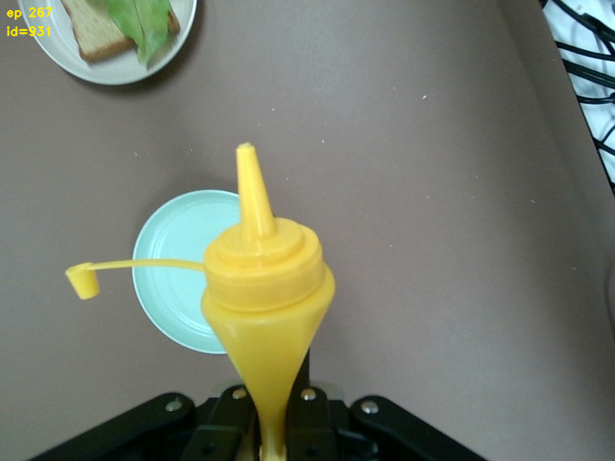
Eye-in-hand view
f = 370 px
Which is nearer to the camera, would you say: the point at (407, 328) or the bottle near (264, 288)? bottle near (264, 288)
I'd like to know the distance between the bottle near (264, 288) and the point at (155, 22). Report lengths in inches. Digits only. 16.2
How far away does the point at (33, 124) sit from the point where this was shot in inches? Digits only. 17.9
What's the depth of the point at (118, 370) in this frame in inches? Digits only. 19.4
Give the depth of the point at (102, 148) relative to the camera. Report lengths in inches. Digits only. 17.9
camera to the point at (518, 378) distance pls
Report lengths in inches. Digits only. 18.3
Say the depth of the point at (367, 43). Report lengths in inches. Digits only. 16.6
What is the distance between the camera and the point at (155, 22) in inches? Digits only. 15.9
